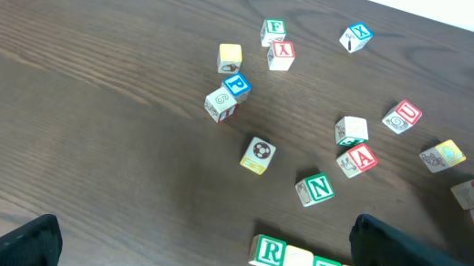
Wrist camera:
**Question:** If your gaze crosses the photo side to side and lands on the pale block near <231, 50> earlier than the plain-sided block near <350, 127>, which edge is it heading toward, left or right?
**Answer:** right

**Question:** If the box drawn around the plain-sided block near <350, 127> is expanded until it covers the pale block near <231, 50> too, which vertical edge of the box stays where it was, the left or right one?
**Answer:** right

